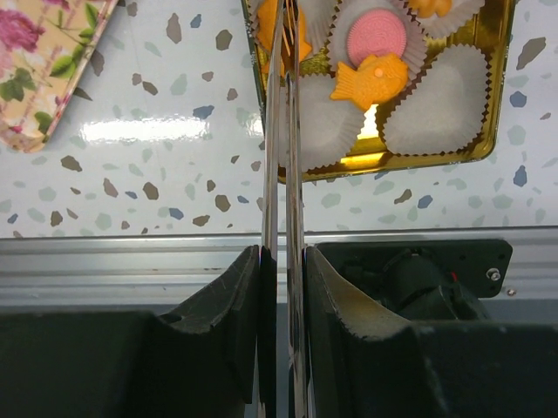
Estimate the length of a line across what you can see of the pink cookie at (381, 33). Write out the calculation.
Real size ~ 4.4 cm
Edge pixels: (346, 42), (404, 29)
Apparent size = sqrt((404 - 346)**2 + (42 - 29)**2) = 59 px
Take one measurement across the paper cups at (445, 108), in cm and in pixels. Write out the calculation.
Real size ~ 6.3 cm
Edge pixels: (416, 85), (477, 133)
Apparent size = sqrt((477 - 416)**2 + (133 - 85)**2) = 78 px
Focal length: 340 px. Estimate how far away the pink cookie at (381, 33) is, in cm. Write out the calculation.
Depth = focal length * real size / apparent size = 340 * 4.4 / 59 = 25.4 cm
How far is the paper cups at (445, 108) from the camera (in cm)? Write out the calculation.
Depth = focal length * real size / apparent size = 340 * 6.3 / 78 = 27.5 cm
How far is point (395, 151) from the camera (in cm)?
28.9
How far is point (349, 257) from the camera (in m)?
0.356
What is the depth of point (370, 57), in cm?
25.0
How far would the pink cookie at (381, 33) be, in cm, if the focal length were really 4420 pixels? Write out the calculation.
Depth = focal length * real size / apparent size = 4420 * 4.4 / 59 = 329.6 cm
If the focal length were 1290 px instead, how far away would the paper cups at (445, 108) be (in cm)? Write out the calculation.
Depth = focal length * real size / apparent size = 1290 * 6.3 / 78 = 104.2 cm
